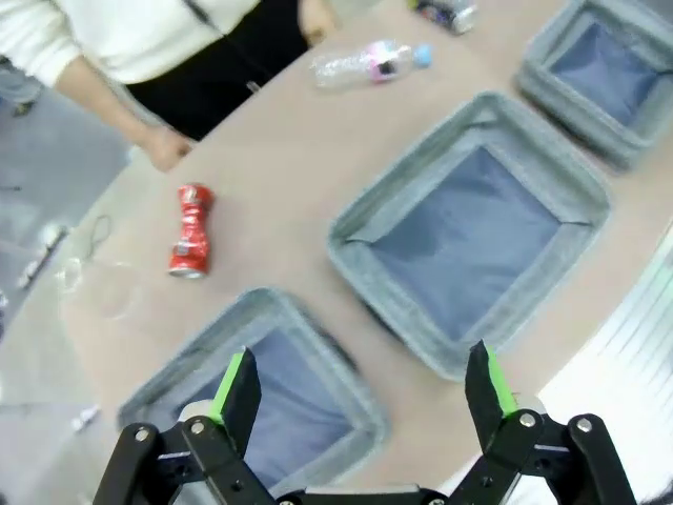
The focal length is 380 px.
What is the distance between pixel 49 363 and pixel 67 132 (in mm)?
1509

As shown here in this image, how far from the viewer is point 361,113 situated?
1.708 feet

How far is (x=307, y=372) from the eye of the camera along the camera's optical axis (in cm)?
44.9

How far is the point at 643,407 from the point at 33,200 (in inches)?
131.67

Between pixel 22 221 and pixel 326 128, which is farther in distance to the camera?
pixel 22 221

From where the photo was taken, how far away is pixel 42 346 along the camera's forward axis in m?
1.634

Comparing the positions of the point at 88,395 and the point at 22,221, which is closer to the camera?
the point at 88,395

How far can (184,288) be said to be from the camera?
51.4 centimetres

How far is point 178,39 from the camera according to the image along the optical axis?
499mm

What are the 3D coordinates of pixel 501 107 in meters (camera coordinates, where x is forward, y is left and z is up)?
(0.416, -0.199, 0.186)

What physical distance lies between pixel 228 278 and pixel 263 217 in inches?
3.78

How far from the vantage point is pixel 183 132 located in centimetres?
74.9

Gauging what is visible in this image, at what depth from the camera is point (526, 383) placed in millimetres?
401

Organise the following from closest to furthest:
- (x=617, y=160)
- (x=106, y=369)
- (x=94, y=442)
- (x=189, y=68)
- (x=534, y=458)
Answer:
(x=534, y=458) → (x=617, y=160) → (x=106, y=369) → (x=189, y=68) → (x=94, y=442)

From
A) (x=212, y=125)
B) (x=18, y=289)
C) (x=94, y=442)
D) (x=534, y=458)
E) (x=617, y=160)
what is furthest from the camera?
(x=18, y=289)

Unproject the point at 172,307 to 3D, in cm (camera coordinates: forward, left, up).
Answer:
(51.1, 24.0, -7.1)

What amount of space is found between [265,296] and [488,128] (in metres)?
0.354

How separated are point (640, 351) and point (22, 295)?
3.109 metres

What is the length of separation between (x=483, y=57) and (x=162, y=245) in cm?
57.2

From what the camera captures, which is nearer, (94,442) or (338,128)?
(338,128)

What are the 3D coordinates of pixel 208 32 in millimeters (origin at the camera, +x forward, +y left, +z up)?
(517, 212, 367)

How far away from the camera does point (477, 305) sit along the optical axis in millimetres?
429

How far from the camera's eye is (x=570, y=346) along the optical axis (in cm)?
39.8
